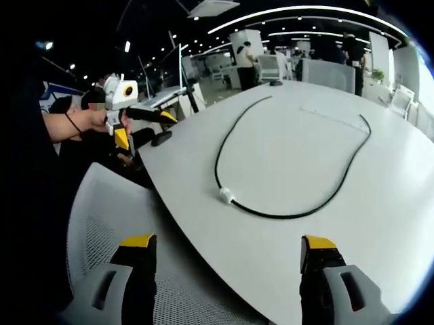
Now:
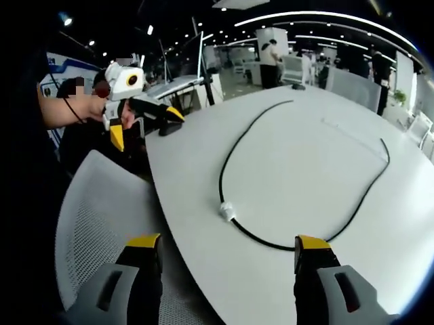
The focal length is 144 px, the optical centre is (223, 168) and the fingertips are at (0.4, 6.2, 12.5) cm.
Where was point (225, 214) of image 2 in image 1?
[225, 198]
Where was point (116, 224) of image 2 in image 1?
[124, 226]
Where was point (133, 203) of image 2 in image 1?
[136, 207]
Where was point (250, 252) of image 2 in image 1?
[253, 227]
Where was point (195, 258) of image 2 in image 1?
[205, 244]
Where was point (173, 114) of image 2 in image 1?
[167, 117]
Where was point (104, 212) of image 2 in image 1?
[111, 217]
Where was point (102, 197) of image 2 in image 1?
[106, 205]
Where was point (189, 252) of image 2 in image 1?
[197, 237]
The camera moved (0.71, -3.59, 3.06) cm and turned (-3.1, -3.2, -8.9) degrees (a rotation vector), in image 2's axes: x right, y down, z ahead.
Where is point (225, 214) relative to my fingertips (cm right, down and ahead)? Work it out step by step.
Same point in image 1: (225, 198)
Lens distortion: too large to triangulate
Depth by eye ~ 22.9 cm
Right of the camera ~ 0.3 cm
Down from the camera ~ 7.7 cm
From the fingertips = (right, down, depth) - fingertips = (0.3, 7.7, 22.9) - (0.4, 6.2, 12.5) = (-0.1, 1.5, 10.4) cm
Would closing now pinch that exact spot? no
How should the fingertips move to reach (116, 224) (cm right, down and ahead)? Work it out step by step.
Same point in image 1: (124, 226)
Lens distortion: too large to triangulate
Depth by eye ~ 19.9 cm
Right of the camera ~ -20.1 cm
Down from the camera ~ 10.6 cm
From the fingertips = (right, down, depth) - fingertips = (-20.1, 10.6, 19.9) - (0.4, 6.2, 12.5) = (-20.5, 4.4, 7.4) cm
Would closing now pinch that exact spot? no
